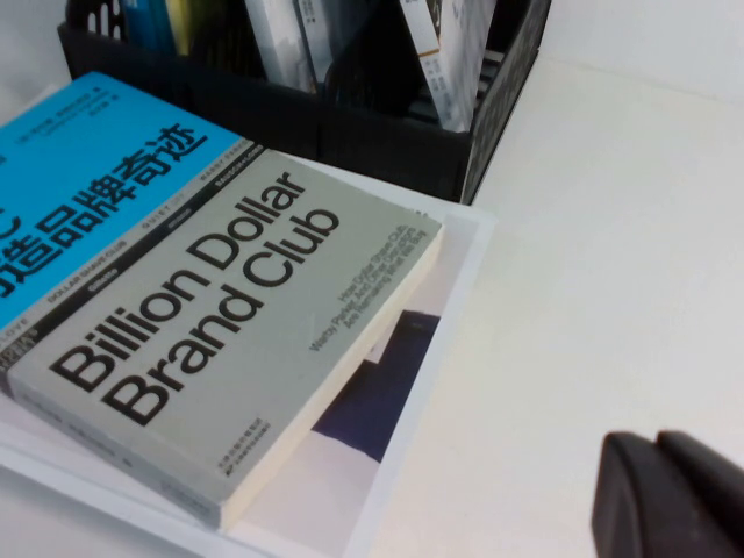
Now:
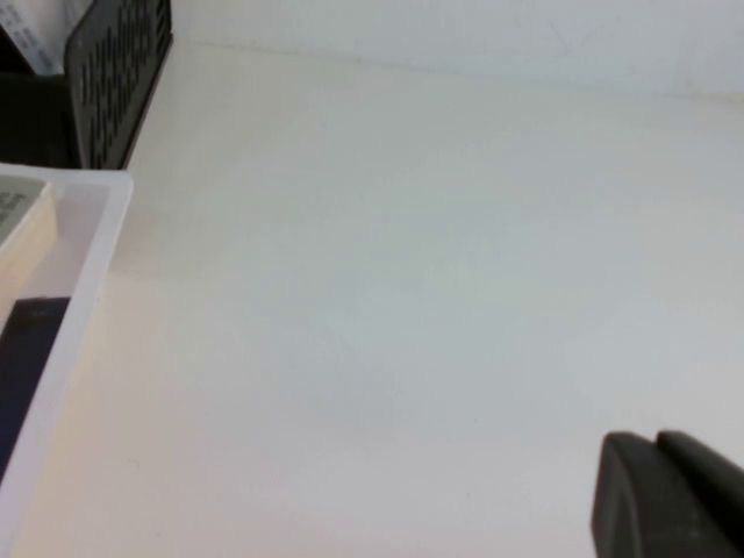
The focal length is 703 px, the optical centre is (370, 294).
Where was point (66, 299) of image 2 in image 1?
[437, 318]
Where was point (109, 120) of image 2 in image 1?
[482, 151]
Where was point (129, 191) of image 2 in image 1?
[492, 227]
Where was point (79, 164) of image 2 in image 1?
[459, 198]
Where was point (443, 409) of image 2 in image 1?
hidden
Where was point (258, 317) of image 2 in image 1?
[569, 352]
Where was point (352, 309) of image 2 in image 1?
[656, 366]
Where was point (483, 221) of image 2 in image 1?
out of view
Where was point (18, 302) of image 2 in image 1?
[403, 312]
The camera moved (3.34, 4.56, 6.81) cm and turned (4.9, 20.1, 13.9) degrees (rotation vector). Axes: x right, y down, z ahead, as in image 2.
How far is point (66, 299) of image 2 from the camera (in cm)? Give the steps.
Same point in image 1: (437, 318)
Lens distortion: small
Without the rotation = (437, 318) rotated by (-4.9, -20.1, -13.9) degrees = (200, 393)
Parallax in x = 200 - 66 = 134 px
Pixels from centre = 200 - 370 = -170 px
Depth = (focal length × move right - pixels from centre × move ahead) / parallax = (703 × 3.34 - (-170) × 6.81) / 134 = (2348.02 - (-1157.7)) / 134 = 3505.72 / 134 = 26.2 cm
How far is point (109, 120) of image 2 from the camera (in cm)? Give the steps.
Same point in image 1: (482, 151)
Lens distortion: small
Without the rotation = (482, 151) rotated by (-4.9, -20.1, -13.9) degrees = (205, 219)
Parallax in y = 219 - 120 = 99 px
Pixels from centre = 219 - 294 = -75 px
Depth = (focal length × move down - pixels from centre × move ahead) / parallax = (703 × 4.56 - (-75) × 6.81) / 99 = (3205.68 - (-510.75)) / 99 = 3716.43 / 99 = 37.5 cm
